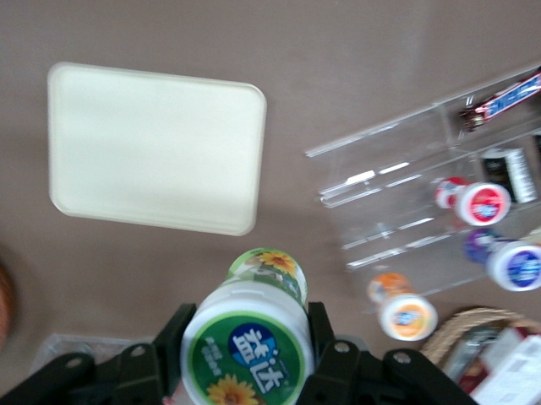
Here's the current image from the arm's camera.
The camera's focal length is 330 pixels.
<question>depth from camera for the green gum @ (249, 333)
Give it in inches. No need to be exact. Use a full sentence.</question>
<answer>The distance between the lens and the green gum @ (249, 333) is 5 in.</answer>
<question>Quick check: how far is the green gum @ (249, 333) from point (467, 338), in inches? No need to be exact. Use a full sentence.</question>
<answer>Measured in 3D, the distance from the green gum @ (249, 333) to point (467, 338) is 23 in.</answer>
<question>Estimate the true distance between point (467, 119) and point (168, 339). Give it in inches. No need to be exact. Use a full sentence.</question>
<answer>The vector from point (467, 119) to point (168, 339) has a length of 22 in.</answer>
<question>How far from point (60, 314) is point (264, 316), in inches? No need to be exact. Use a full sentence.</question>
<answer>The real-world distance between point (264, 316) and point (60, 314) is approximately 28 in.</answer>
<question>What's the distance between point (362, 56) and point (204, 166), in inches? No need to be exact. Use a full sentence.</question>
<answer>The distance of point (362, 56) from point (204, 166) is about 13 in.</answer>
